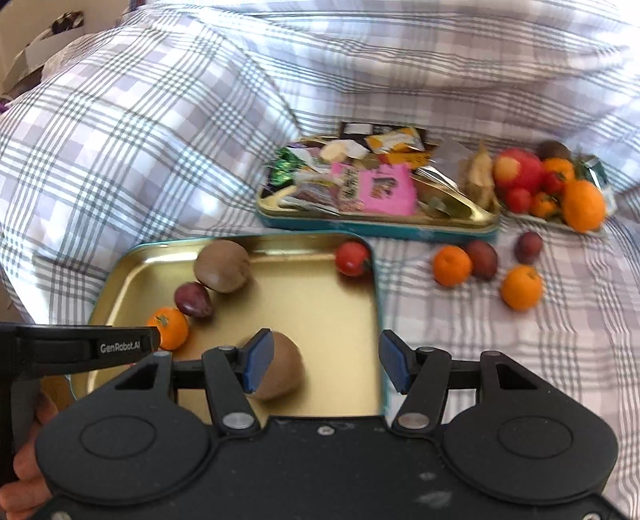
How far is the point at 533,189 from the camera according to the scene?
1.011ft

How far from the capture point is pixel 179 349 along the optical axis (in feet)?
0.84

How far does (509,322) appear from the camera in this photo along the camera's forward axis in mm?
241

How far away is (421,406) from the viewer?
0.06 m

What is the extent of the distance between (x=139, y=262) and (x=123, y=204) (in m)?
0.08

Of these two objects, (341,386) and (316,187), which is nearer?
(341,386)

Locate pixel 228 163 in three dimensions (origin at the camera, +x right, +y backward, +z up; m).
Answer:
(-0.139, -0.382, 0.137)

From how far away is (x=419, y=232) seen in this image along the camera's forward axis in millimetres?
307

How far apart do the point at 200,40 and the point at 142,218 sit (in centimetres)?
30.4

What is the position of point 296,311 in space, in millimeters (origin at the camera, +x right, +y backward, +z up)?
(-30, -276, -46)

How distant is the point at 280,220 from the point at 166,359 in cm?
27.9

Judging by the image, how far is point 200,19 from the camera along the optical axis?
347 millimetres

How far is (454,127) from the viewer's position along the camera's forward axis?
1.350 feet

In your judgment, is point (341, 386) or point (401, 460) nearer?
point (401, 460)

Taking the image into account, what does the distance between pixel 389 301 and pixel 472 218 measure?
0.13m

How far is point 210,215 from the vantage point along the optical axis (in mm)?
373

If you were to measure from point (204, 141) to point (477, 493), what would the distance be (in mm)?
421

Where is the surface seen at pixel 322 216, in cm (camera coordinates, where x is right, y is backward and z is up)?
(-0.8, -33.2, 5.1)

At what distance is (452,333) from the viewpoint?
24.2 cm

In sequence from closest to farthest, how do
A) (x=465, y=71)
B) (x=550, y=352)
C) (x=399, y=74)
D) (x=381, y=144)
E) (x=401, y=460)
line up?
(x=401, y=460) → (x=550, y=352) → (x=465, y=71) → (x=399, y=74) → (x=381, y=144)

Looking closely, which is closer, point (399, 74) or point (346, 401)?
point (346, 401)

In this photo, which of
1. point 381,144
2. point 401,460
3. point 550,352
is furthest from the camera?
point 381,144

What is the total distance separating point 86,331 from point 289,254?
0.24m
